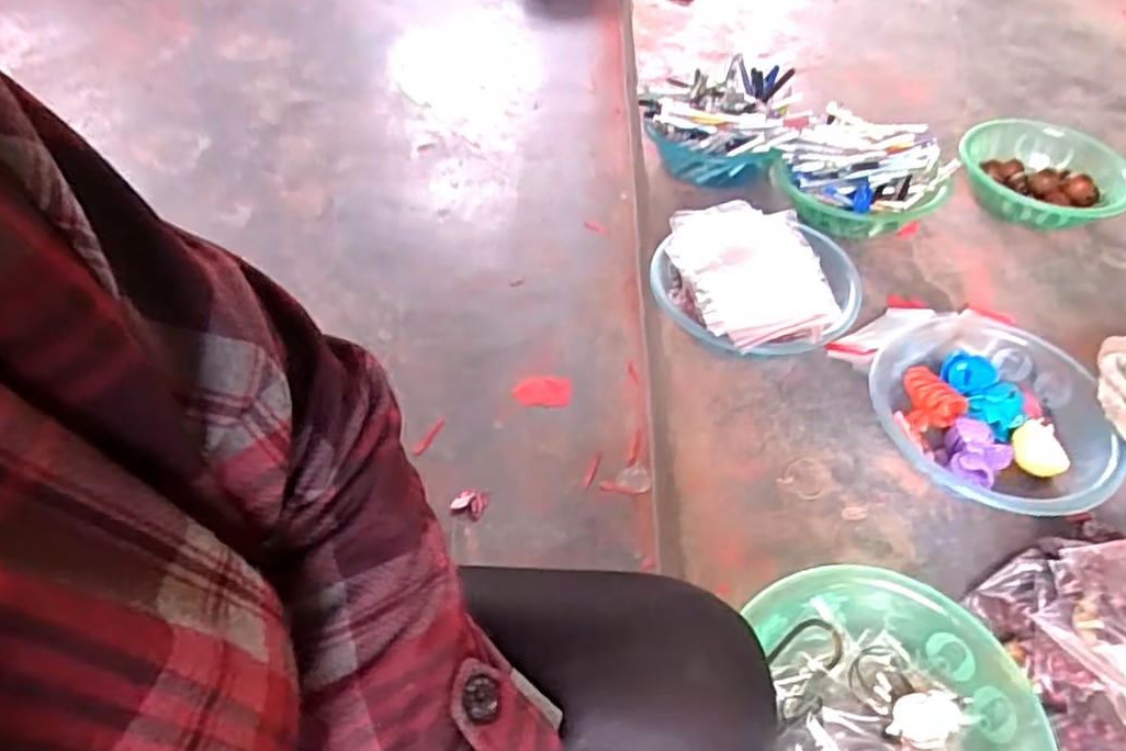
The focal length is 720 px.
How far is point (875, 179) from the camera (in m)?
0.938
